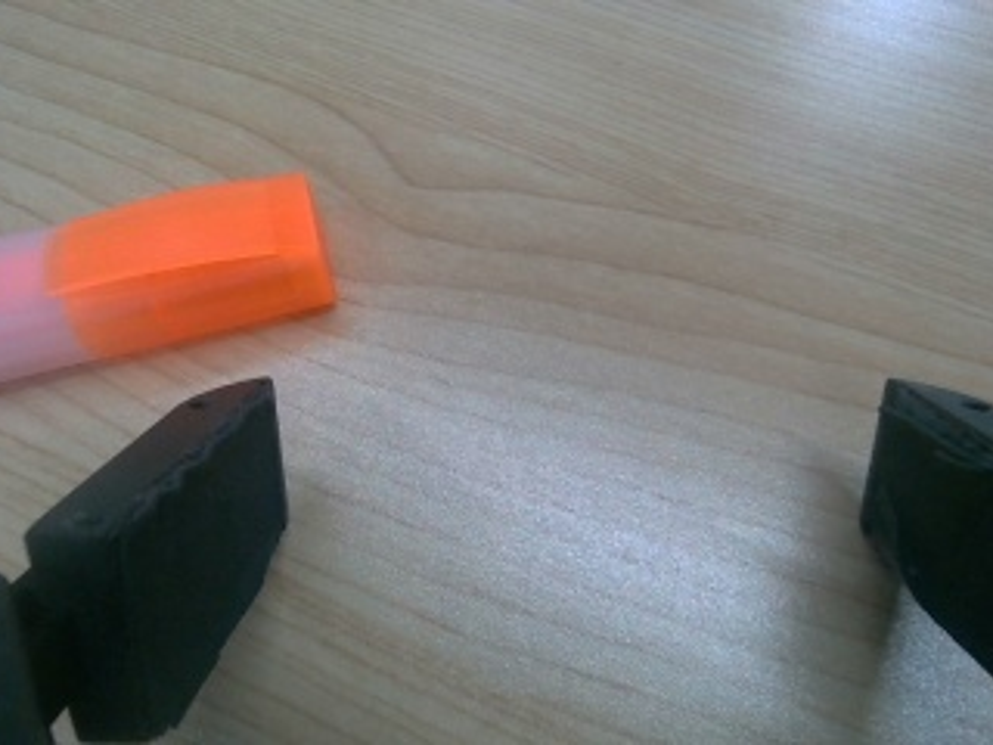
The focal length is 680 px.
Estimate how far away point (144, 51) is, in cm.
15.1
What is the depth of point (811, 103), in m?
0.142
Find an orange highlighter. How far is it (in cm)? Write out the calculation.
Location: (197, 262)
Opposite edges: (67, 223), (98, 359)
Apparent size = sqrt((98 - 67)^2 + (359 - 223)^2) = 139 px
Actual size: about 2.3 cm
Distance from the camera = focal length * actual size / apparent size = 680 * 2.3 / 139 = 11.3 cm
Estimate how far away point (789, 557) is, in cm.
10.0
